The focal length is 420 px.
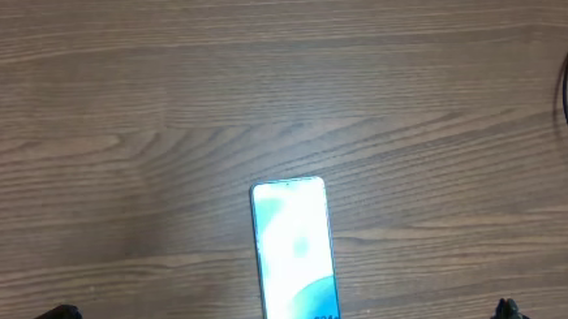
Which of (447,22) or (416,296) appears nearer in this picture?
(416,296)

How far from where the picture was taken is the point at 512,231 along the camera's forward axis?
1.534ft

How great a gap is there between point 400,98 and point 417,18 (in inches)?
3.91

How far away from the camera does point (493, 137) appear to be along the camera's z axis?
0.483 metres

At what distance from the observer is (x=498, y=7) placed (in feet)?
1.678

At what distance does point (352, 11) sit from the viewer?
1.586 ft

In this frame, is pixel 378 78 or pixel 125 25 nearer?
pixel 125 25

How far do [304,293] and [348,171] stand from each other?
13.5 centimetres

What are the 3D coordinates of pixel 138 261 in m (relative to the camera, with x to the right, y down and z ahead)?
(-0.141, 0.099, 0.408)

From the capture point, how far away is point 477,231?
1.515 ft

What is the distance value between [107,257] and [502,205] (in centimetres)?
42.4

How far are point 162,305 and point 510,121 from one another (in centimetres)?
43.3

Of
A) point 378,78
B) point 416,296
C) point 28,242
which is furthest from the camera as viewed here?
point 378,78

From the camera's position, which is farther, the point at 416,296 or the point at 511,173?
the point at 511,173

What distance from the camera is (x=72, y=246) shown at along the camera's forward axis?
1.320 ft

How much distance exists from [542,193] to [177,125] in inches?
16.41

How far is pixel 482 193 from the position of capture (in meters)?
0.470

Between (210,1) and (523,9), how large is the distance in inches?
14.75

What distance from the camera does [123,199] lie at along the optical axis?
416mm

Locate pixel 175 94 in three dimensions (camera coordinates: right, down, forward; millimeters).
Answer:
(-111, -66, 440)

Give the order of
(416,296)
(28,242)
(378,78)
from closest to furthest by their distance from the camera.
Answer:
(28,242), (416,296), (378,78)

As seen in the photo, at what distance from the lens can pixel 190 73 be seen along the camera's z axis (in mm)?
446

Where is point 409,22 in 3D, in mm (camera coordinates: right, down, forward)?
(145, -157, 491)
